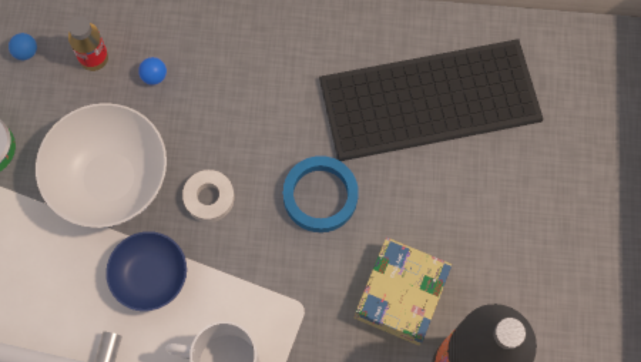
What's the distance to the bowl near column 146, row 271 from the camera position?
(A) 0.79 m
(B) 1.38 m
(B)
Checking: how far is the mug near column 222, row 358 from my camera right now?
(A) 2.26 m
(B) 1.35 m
(B)
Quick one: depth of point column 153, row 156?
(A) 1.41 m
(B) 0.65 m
(A)
